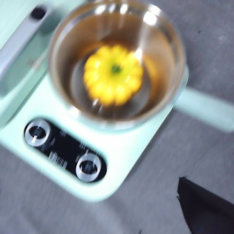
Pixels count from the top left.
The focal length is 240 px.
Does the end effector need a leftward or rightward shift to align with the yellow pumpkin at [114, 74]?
right
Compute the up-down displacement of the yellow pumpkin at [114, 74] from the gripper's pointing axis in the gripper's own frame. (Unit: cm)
2.5 cm up
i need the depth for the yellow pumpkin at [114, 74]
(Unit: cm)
30.3 cm
